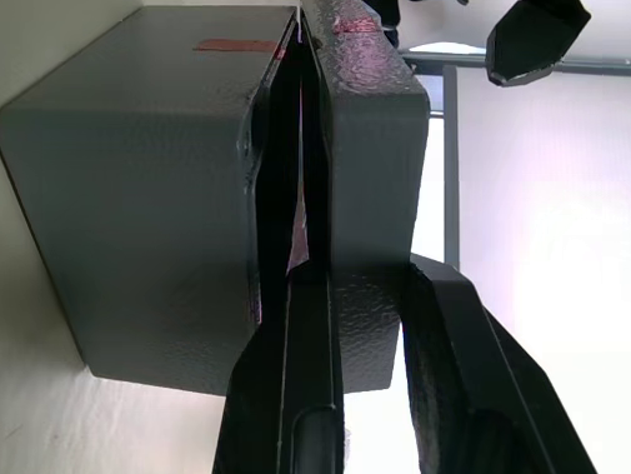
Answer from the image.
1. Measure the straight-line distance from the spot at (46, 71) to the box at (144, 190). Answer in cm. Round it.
approx. 3 centimetres
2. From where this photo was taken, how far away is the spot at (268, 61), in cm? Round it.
approx. 10 centimetres
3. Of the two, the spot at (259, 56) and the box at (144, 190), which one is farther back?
the spot at (259, 56)
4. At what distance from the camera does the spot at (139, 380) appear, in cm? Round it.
approx. 10 centimetres
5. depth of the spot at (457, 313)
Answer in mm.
approx. 73 millimetres
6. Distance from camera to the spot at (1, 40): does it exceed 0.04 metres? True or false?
true
